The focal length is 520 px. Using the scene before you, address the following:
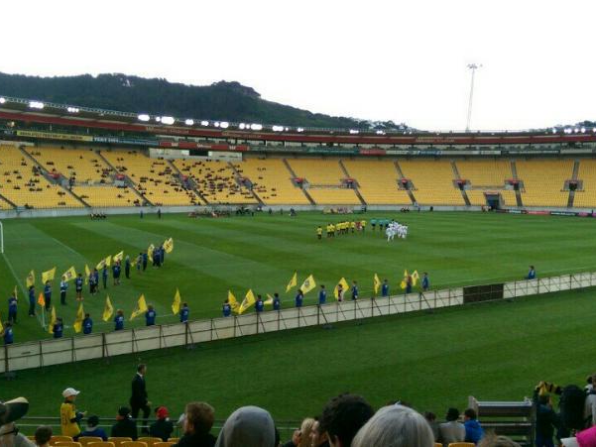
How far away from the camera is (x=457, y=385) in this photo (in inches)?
496

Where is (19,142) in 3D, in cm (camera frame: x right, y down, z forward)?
(-3666, -1070, 6904)

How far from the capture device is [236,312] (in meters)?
18.5

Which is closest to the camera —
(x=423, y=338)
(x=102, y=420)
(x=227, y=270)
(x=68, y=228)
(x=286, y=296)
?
(x=102, y=420)

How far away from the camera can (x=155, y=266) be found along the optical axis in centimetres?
2862

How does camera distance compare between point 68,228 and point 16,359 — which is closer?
point 16,359

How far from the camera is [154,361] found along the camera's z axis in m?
14.8

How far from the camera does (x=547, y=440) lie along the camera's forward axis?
792 centimetres

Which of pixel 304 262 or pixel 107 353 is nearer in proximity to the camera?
pixel 107 353

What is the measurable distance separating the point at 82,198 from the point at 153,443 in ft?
193

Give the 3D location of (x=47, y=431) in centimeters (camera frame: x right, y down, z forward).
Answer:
(-265, 220, 553)

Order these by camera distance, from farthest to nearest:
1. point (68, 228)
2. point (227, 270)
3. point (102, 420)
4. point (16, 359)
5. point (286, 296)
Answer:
point (68, 228) → point (227, 270) → point (286, 296) → point (16, 359) → point (102, 420)

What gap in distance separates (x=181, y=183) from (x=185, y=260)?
42.7 m

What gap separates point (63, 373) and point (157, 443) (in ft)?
26.5

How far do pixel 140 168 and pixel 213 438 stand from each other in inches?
2885

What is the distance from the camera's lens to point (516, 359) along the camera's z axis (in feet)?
47.0

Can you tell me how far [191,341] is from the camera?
16025 millimetres

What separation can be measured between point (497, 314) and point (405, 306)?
3406mm

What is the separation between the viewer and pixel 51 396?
1247 centimetres

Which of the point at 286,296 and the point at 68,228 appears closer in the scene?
the point at 286,296

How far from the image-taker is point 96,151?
74.5 m

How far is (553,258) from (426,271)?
9400mm

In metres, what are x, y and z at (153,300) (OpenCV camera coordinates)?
(-6.02, 3.22, 21.73)
